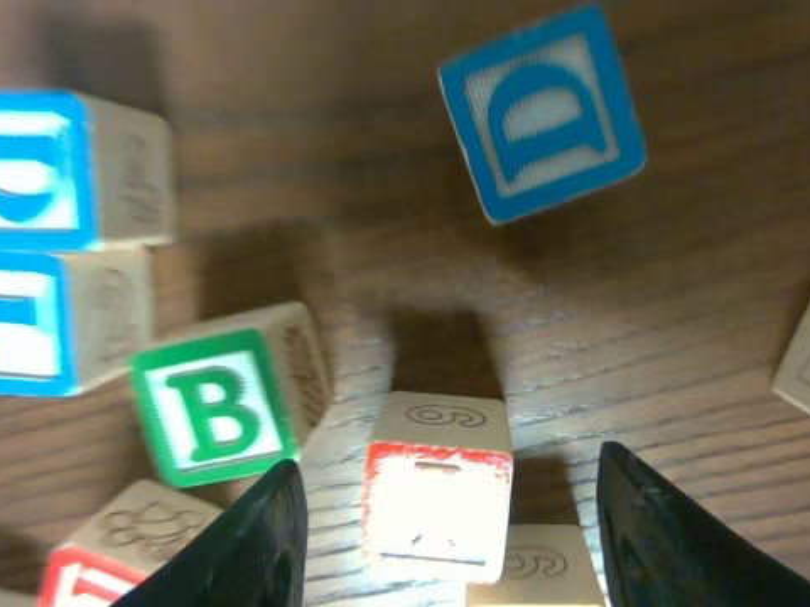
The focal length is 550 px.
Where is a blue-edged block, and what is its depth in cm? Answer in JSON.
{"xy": [534, 90], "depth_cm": 9.6}
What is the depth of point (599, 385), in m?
0.135
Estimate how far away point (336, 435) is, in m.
0.142
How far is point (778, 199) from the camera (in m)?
0.125
